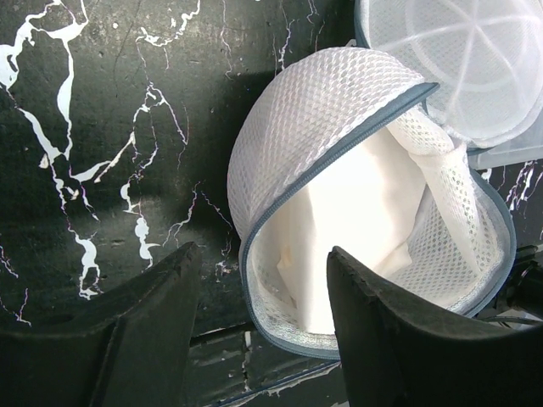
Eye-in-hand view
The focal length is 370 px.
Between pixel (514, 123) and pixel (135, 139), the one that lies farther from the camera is pixel (514, 123).
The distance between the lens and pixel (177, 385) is 11.2 centimeters.
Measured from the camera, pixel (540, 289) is 44.7 centimeters away.
